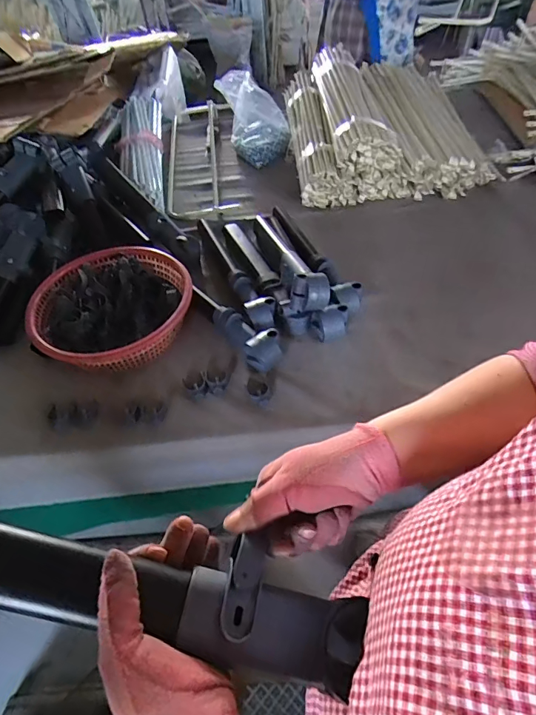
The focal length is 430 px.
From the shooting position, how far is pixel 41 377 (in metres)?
0.791

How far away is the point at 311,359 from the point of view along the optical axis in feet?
2.632

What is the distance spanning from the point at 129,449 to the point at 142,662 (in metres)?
0.508

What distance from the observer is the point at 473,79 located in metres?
1.497

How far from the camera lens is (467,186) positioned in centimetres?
111.5

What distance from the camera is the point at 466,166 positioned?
3.542ft

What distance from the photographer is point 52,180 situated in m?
1.019

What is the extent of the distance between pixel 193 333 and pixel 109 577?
0.628 m

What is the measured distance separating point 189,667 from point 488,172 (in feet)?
4.016

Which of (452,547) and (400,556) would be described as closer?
(452,547)

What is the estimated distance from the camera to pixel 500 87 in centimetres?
147.5

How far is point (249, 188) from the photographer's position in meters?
1.250

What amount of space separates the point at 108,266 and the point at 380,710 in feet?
2.806

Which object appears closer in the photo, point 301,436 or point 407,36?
point 301,436

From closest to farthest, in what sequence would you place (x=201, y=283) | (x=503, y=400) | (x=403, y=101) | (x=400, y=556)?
(x=400, y=556) → (x=503, y=400) → (x=201, y=283) → (x=403, y=101)

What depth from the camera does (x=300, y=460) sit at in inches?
13.02

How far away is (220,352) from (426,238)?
2.022ft

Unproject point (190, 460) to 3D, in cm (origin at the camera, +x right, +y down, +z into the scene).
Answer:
(-13.8, 18.2, 75.8)

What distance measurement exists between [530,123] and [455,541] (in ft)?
4.448

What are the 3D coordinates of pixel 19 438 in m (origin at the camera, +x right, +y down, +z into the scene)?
(-0.421, 0.137, 0.723)

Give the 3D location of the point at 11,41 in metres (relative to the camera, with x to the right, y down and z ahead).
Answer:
(-0.881, -1.086, 1.464)

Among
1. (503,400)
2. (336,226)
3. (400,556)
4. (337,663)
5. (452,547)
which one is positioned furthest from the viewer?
(336,226)
